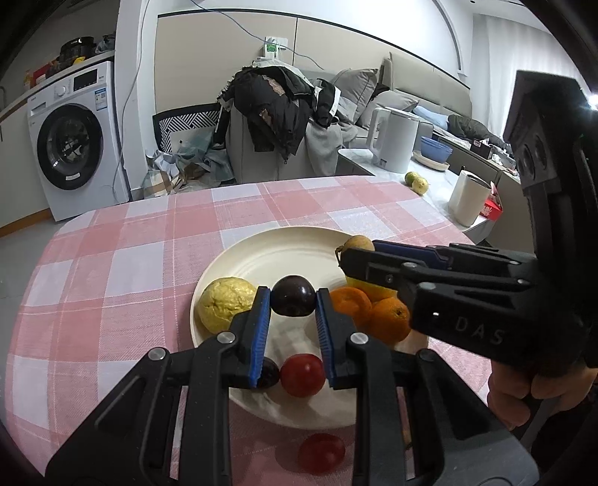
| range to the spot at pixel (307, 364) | 15 cm |
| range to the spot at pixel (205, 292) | 18 cm |
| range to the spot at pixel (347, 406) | 14 cm |
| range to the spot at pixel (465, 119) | 163 cm |
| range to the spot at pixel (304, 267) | 28 cm |
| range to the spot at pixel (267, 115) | 102 cm |
